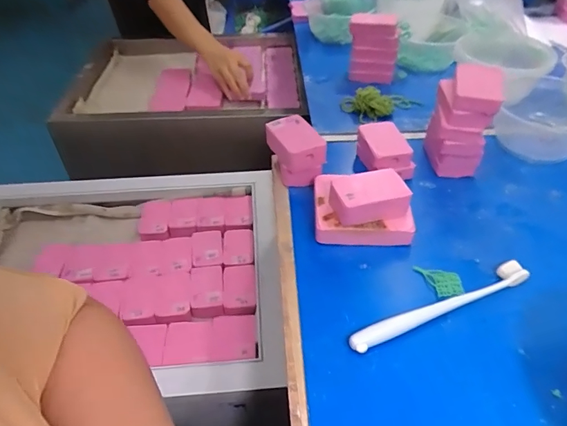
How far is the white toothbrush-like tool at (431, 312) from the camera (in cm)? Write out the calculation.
Opposite edges: (349, 345), (524, 268)
True size across the line of sight ~ 16.5 cm
Size in pixels = sqrt((524 - 349)**2 + (345 - 268)**2) = 191 px
Focal length ~ 440 px
Depth = focal length * true size / size in pixels = 440 * 16.5 / 191 = 38.0 cm
